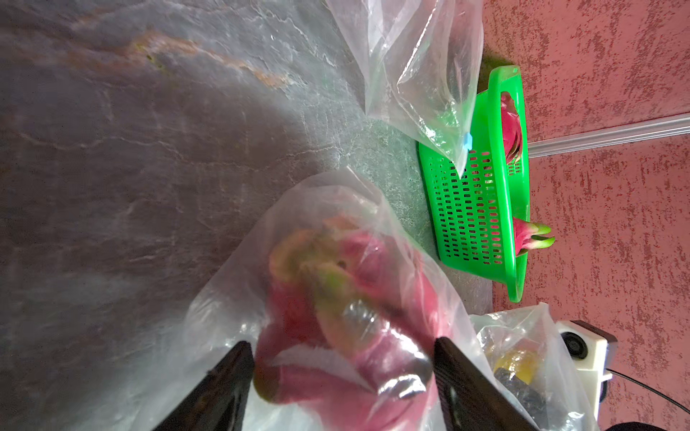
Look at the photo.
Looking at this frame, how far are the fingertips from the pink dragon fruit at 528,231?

Roughly 33.6 centimeters.

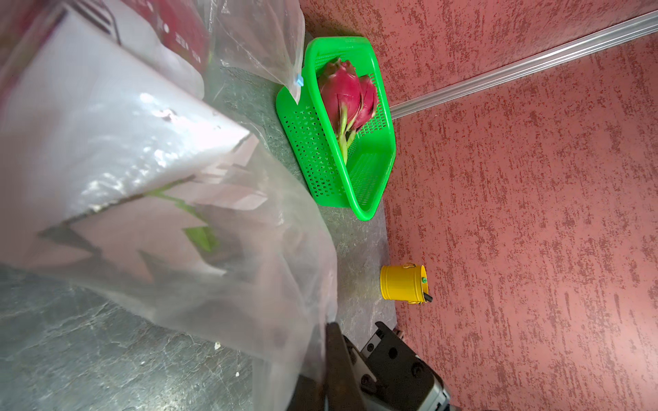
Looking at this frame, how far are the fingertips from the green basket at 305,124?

Roughly 28.8 centimeters.

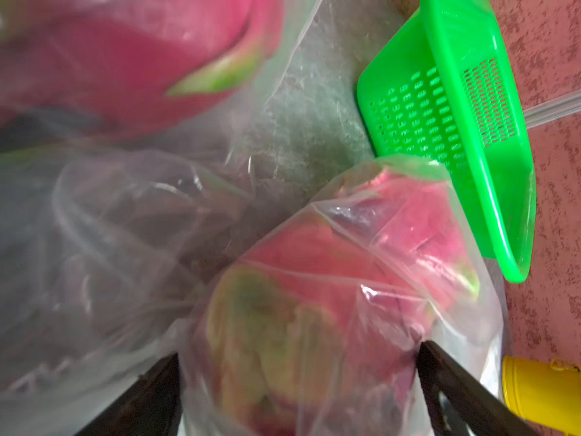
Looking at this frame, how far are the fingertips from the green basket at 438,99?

Roughly 19.6 centimeters.

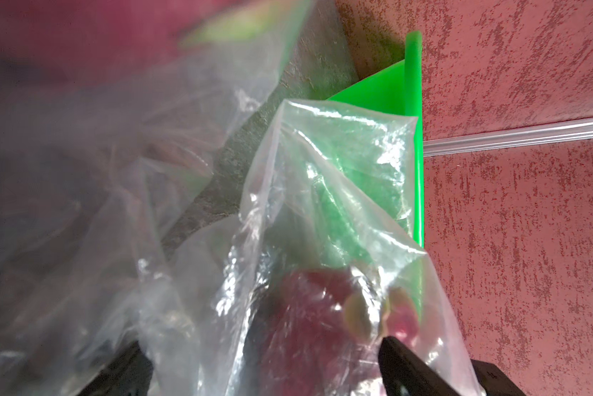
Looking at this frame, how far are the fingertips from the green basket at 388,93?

Roughly 17.5 centimeters.

